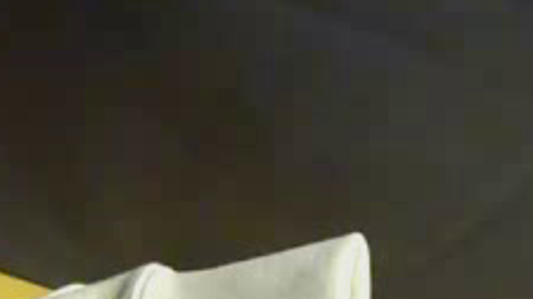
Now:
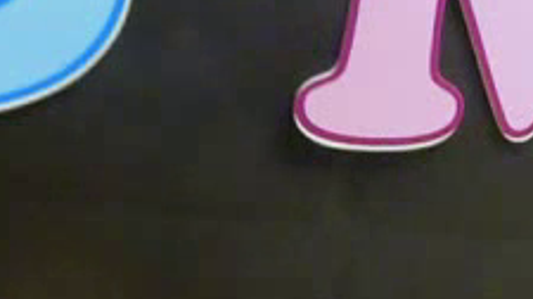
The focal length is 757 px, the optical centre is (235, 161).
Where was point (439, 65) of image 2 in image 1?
out of view
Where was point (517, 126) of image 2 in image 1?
out of view
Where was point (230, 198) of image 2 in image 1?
[413, 17]
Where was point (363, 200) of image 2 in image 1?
out of view
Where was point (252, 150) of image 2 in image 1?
out of view
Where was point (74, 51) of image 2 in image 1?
out of view
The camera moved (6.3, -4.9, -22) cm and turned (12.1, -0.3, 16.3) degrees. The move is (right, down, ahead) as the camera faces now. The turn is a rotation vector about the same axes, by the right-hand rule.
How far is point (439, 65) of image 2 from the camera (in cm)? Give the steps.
In image 1: out of view, so can't triangulate
Estimated depth ≈ 47.8 cm
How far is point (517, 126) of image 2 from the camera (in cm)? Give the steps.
In image 1: out of view, so can't triangulate
Estimated depth ≈ 49.6 cm
